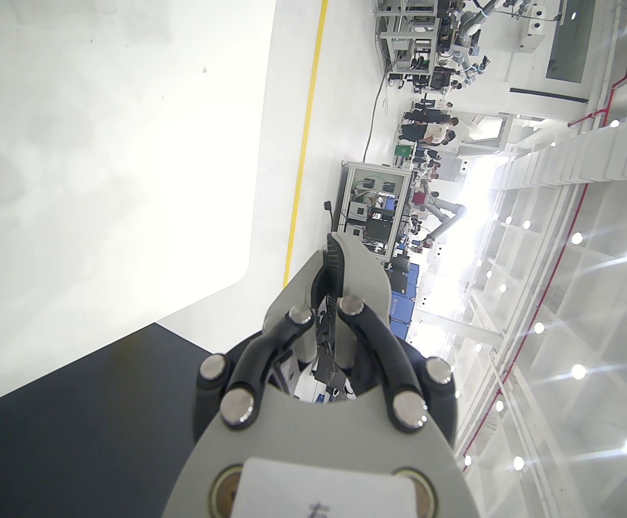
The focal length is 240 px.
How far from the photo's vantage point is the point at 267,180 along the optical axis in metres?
1.887

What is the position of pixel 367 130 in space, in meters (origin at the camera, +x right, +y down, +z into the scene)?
(0.806, -2.167, 4.331)

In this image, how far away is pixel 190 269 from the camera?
51.2cm

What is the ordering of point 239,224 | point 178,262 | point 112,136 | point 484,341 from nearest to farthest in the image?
1. point 112,136
2. point 178,262
3. point 239,224
4. point 484,341

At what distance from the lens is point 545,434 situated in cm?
431.1

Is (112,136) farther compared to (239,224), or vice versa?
(239,224)

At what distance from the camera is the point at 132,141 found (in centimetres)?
33.8

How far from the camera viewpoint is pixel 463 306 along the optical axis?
7.479m

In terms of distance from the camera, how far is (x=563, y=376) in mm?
4448

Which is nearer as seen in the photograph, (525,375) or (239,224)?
(239,224)

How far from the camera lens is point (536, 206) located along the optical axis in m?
6.210

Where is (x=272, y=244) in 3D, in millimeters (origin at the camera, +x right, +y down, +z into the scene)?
(-481, -33, 2202)

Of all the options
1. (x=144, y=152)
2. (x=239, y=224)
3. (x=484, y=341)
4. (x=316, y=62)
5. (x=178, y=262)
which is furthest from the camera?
(x=484, y=341)

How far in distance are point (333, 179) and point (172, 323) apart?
269.6 centimetres

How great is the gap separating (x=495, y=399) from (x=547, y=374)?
2004 mm

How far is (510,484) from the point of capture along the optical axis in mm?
4785

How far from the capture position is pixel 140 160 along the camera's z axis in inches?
14.04

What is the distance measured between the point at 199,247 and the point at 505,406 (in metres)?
8.205

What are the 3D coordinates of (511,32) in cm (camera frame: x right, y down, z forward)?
(415.7, -485.6, 488.6)

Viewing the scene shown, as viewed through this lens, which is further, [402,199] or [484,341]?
[484,341]

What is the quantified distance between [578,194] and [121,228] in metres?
7.579

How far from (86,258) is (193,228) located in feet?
0.659

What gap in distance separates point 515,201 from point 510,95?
112.92 inches
